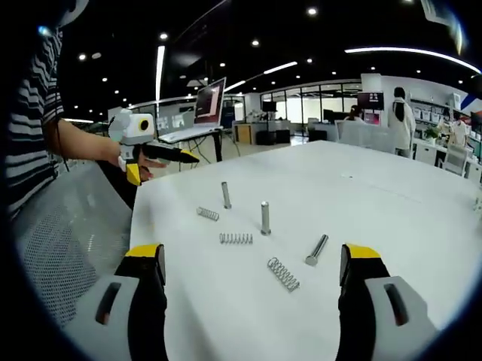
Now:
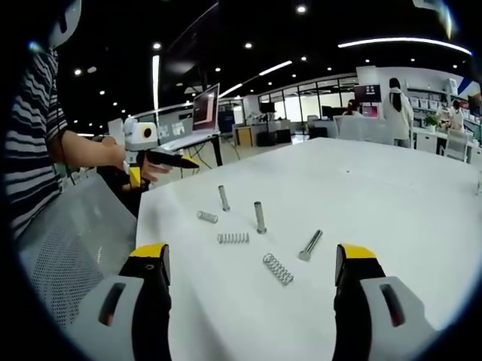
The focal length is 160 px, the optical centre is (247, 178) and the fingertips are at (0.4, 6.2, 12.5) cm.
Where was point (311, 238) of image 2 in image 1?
[317, 243]
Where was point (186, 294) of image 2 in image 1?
[180, 292]
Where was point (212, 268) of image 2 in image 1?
[213, 269]
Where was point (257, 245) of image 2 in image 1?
[261, 247]
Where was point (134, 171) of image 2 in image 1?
[131, 168]
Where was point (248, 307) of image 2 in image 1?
[252, 314]
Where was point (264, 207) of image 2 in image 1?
[270, 209]
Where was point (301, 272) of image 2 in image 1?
[307, 278]
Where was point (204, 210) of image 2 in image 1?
[204, 207]
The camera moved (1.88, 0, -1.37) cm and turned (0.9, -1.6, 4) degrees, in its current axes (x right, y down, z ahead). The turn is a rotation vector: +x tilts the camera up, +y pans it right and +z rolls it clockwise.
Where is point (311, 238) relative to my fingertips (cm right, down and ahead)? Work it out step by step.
Match in image 1: (317, 243)
Lens distortion: too large to triangulate
Estimated depth: about 22.3 cm
Right of the camera: about 10.0 cm
Down from the camera: about 9.4 cm
From the fingertips = (right, down, depth) - fingertips = (10.0, 9.4, 22.3) - (0.4, 6.2, 12.5) = (9.6, 3.2, 9.8) cm
Would closing now pinch that exact spot? no
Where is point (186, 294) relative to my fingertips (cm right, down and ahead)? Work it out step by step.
Match in image 1: (180, 292)
Lens distortion: too large to triangulate
Estimated depth: about 15.4 cm
Right of the camera: about -7.8 cm
Down from the camera: about 15.0 cm
From the fingertips = (right, down, depth) - fingertips = (-7.8, 15.0, 15.4) - (0.4, 6.2, 12.5) = (-8.2, 8.8, 2.9) cm
Would closing now pinch that exact spot? no
